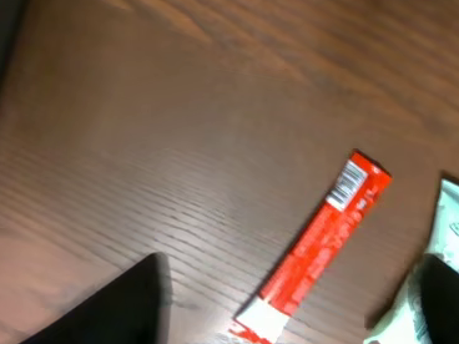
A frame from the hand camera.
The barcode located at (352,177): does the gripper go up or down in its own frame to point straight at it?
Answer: down
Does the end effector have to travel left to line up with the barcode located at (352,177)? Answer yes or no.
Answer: no
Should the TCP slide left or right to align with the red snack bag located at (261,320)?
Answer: left
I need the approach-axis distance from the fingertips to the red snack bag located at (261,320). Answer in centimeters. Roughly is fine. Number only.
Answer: 13
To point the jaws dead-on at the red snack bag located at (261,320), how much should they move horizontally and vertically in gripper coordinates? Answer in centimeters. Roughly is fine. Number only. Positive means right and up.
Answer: [-2, -17]
